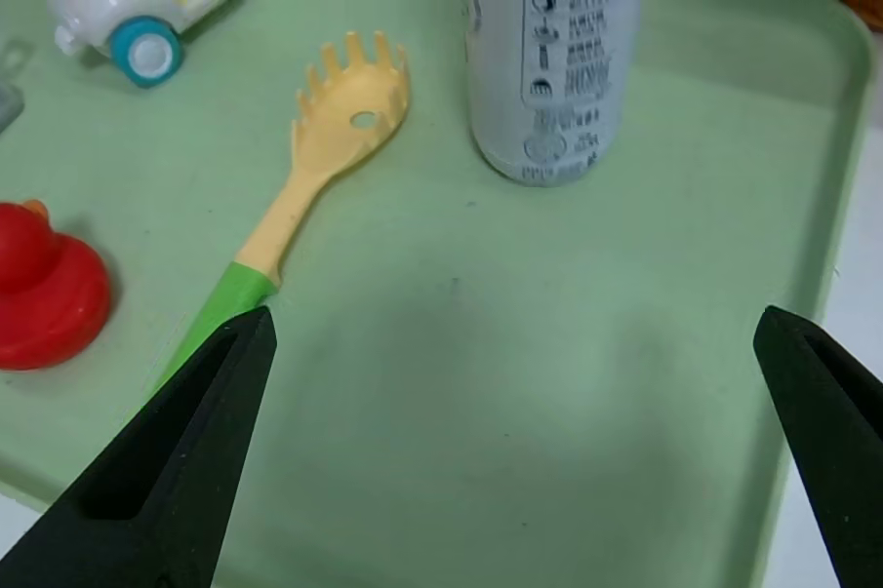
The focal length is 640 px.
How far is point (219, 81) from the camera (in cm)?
25.8
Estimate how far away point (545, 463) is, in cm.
18.7
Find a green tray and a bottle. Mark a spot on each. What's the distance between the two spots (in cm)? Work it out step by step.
Green tray: at (502, 520), depth ≈ 18.2 cm
Bottle: at (550, 47), depth ≈ 16.9 cm
Offset in the image plane ≈ 13.0 cm
Depth offset = 18.2 - 16.9 = 1.3 cm
Total distance = √(offset in the image plane² + depth offset²) = √(13.0² + 1.3²) = 13.1 cm
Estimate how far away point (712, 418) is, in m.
0.19
